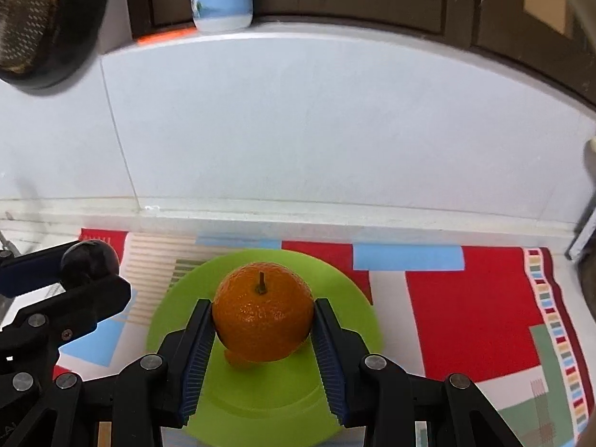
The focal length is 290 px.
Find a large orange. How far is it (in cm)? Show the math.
Position in the image: (262, 305)
Endpoints: (212, 312), (312, 312)
Apparent size = 312 - 212 = 100 px
True size ~ 3.8 cm
Depth = focal length * true size / apparent size = 290 * 3.8 / 100 = 11.0 cm
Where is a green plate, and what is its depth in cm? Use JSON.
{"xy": [270, 408], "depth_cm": 21.8}
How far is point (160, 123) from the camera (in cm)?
28.7
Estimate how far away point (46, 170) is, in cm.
34.2
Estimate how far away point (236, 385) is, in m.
0.24
